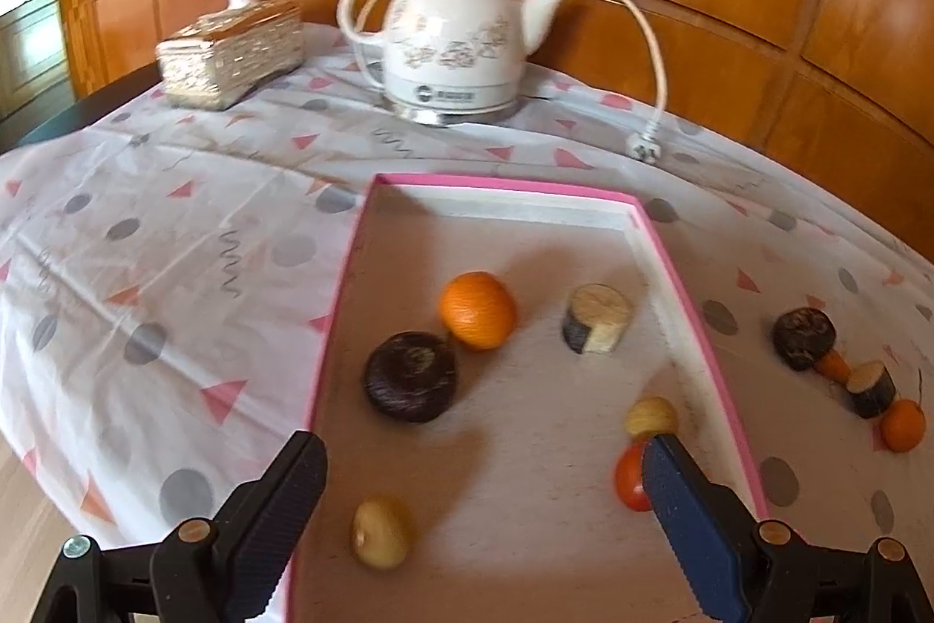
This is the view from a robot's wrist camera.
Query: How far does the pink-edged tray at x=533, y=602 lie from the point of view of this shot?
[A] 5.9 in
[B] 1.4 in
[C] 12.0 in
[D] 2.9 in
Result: [A]
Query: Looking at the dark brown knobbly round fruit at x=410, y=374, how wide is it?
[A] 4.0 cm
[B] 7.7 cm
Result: [A]
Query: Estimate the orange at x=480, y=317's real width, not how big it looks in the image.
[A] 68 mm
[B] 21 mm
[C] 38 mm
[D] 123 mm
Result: [C]
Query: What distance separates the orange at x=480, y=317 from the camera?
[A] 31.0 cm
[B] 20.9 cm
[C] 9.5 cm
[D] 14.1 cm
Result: [B]
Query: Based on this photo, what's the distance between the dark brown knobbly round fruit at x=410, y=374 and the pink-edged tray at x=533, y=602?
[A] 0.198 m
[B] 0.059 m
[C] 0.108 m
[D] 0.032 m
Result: [C]
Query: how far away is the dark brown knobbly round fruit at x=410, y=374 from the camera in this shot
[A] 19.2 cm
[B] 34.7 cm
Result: [A]
